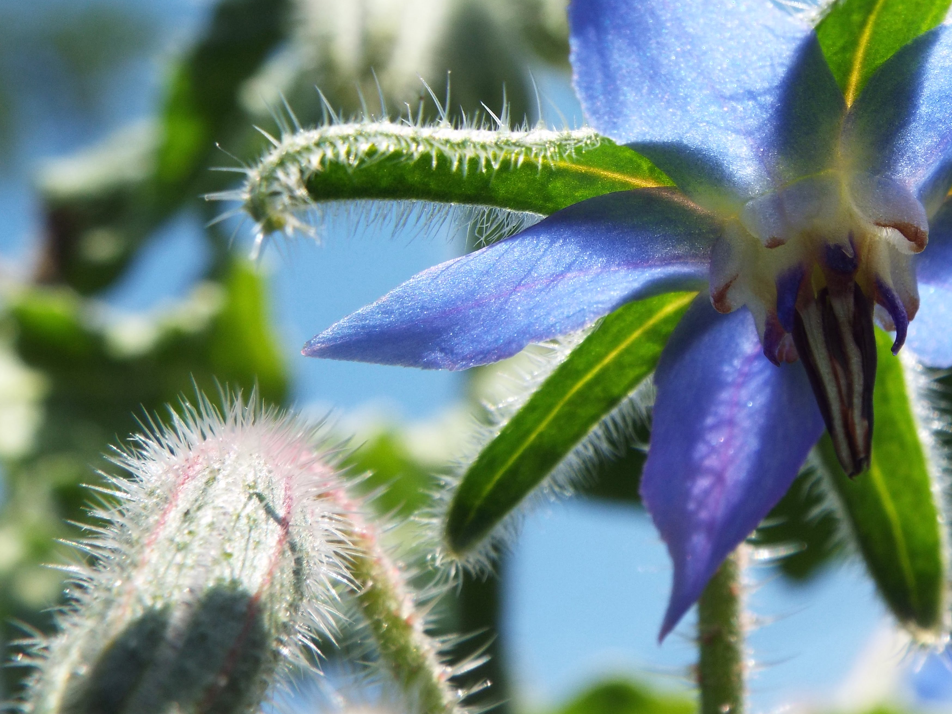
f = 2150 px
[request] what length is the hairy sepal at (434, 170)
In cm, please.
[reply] 1.2 centimeters
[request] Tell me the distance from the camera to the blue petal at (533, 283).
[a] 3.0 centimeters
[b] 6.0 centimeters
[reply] b
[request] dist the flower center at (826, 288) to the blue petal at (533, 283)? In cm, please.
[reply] 0.8 centimeters
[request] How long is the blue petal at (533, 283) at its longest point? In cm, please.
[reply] 1.2 centimeters
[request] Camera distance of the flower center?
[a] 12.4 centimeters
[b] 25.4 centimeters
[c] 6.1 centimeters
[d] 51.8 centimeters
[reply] c
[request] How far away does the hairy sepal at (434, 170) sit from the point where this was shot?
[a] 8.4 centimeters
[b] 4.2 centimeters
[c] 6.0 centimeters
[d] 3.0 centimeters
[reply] c
